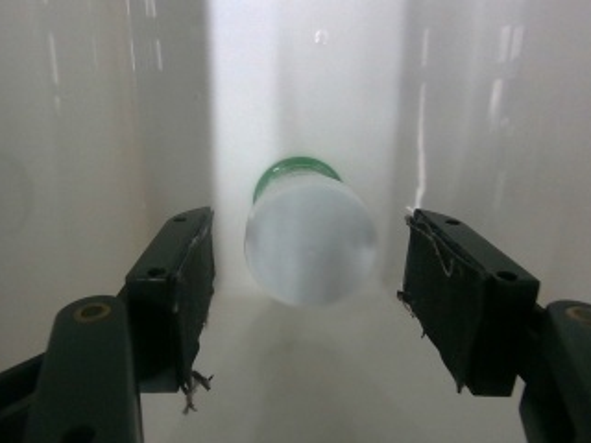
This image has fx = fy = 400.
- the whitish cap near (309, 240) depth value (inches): 4.6
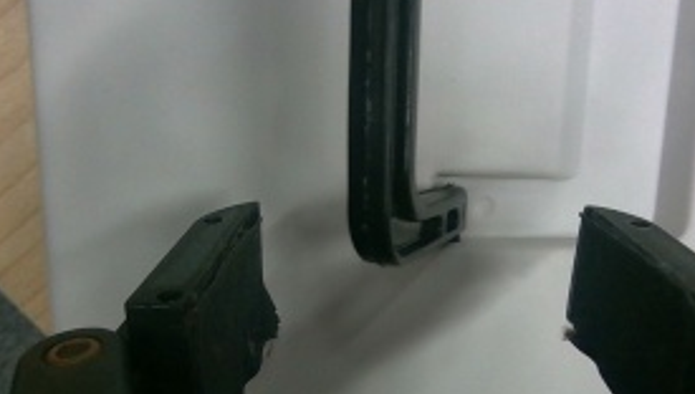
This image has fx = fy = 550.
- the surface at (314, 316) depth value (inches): 5.0
